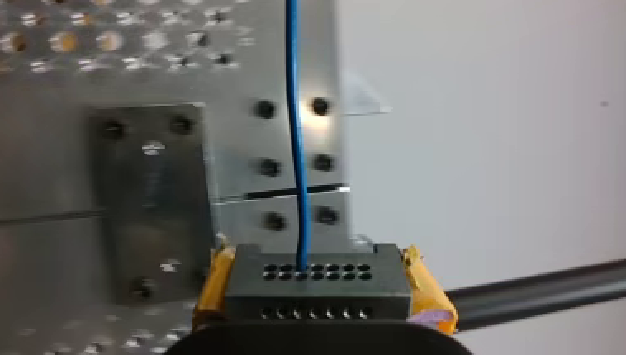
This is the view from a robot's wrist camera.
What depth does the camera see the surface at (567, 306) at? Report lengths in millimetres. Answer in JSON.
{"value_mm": 369}

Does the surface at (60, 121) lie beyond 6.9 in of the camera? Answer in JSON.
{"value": true}

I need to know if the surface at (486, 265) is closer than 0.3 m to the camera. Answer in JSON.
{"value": false}

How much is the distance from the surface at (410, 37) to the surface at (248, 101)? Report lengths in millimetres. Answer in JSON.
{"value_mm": 115}

